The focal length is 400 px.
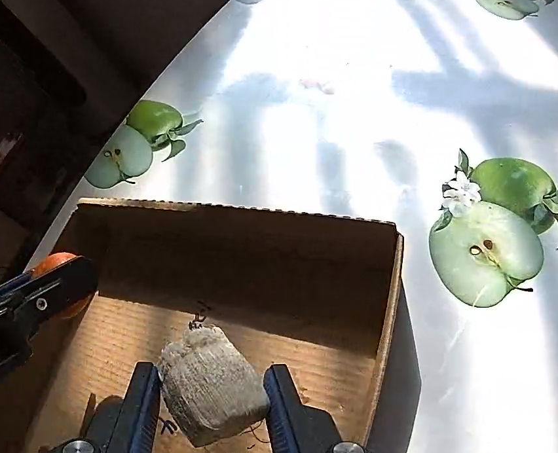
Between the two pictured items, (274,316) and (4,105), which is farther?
(4,105)

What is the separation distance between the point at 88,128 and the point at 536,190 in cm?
194.6

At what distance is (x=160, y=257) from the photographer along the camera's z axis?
0.770ft

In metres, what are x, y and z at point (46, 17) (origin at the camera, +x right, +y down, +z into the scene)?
(-0.933, -0.936, 1.340)

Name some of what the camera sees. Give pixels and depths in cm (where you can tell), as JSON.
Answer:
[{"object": "orange", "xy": [57, 262]}, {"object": "box", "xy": [345, 277], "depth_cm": 18.9}]

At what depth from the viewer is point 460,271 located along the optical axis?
0.177m

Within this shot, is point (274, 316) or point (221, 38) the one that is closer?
point (274, 316)

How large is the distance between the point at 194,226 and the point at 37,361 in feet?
0.437

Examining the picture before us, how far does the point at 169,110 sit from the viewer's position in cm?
31.4

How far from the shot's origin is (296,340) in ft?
0.595

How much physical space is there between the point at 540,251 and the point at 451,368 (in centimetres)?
7.3

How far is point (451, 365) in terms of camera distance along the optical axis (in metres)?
0.155

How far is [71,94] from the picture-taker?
1.582m

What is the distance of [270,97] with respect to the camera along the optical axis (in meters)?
0.296

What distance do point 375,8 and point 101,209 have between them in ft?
0.957

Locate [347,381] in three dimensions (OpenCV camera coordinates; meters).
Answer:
(0.032, 0.066, 0.165)

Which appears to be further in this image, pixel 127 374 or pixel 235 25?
pixel 235 25

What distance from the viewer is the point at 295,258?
0.653ft
